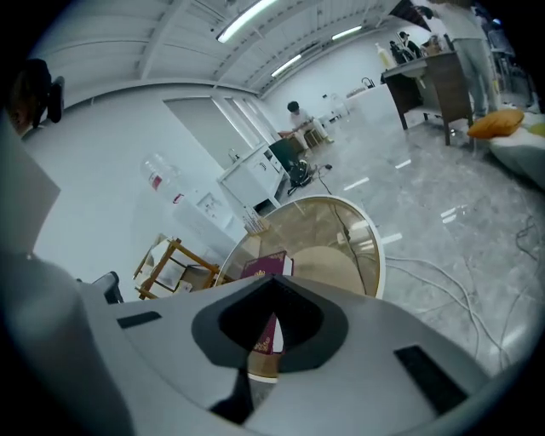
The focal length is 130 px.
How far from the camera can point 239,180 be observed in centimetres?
166.7

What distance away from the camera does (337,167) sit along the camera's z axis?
1.592 metres

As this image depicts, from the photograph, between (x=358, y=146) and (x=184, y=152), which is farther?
(x=358, y=146)

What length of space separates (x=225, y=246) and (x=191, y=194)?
0.541m

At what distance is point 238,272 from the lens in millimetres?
571

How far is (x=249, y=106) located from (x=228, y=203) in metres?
4.220

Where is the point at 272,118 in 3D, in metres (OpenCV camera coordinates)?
(-0.063, -4.292, 5.107)

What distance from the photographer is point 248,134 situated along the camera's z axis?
10.151ft

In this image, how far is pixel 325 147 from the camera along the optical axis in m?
2.557

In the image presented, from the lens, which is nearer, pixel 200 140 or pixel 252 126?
pixel 200 140

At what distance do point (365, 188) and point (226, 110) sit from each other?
3.760 metres

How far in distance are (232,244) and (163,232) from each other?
2.294 ft

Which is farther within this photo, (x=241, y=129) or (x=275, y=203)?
(x=241, y=129)

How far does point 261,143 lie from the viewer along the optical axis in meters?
2.125

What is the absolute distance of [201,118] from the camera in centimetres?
211.2

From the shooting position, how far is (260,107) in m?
4.439

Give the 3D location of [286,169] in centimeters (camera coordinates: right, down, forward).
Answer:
(26.7, -96.5, 272.6)
